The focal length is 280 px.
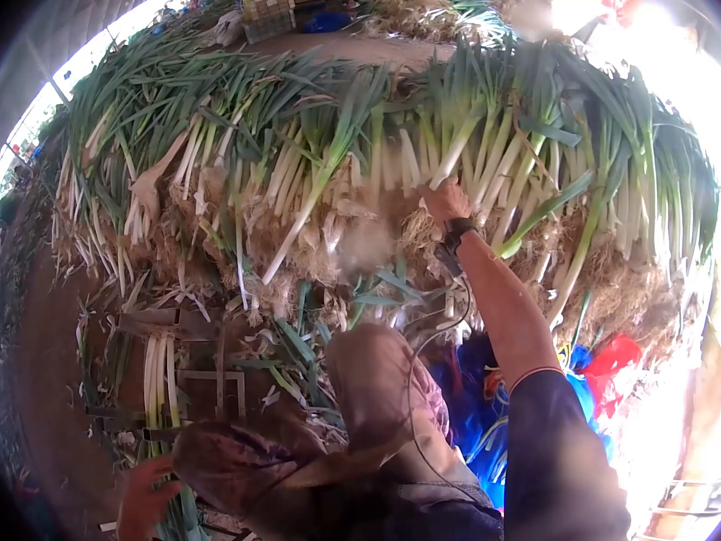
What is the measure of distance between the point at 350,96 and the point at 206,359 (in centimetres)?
97.2

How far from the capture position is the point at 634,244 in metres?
0.403

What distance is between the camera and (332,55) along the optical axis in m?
1.598

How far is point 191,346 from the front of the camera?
843 mm

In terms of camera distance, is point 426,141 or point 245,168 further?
point 245,168

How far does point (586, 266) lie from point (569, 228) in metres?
0.095

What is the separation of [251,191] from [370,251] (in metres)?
0.361

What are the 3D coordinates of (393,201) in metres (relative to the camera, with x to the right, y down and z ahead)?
(0.075, -0.160, 0.628)

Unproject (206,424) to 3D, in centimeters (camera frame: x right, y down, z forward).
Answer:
(-29.7, 29.0, 40.6)

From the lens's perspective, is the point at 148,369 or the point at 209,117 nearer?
the point at 148,369

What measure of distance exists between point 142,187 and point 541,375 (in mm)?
1048

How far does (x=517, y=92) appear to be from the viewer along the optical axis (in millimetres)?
533

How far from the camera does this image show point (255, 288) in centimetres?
77.2

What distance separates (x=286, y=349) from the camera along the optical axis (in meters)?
0.809

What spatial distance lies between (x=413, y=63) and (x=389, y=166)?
1.418m

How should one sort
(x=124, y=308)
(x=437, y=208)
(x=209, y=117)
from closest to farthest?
(x=437, y=208) → (x=209, y=117) → (x=124, y=308)

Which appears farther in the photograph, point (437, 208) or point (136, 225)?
point (136, 225)

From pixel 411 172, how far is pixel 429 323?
43.9 cm

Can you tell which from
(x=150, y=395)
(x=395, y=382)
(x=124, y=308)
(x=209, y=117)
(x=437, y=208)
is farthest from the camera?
(x=124, y=308)

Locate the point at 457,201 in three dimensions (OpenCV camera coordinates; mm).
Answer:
(175, -126, 468)

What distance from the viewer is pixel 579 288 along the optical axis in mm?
499

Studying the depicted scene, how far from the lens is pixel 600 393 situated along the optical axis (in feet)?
1.906

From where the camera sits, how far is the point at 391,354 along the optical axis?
0.410 m
